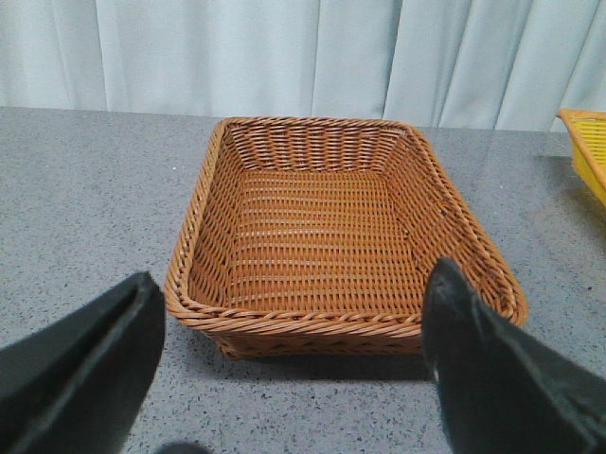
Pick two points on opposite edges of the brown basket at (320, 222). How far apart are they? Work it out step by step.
True size ≈ 24.2 cm
Edges: (178, 240), (483, 231)
Size in the image = √((483 - 178)² + (240 - 231)²) = 305 px
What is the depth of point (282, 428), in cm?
29.4
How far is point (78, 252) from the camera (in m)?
0.43
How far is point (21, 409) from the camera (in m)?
0.06
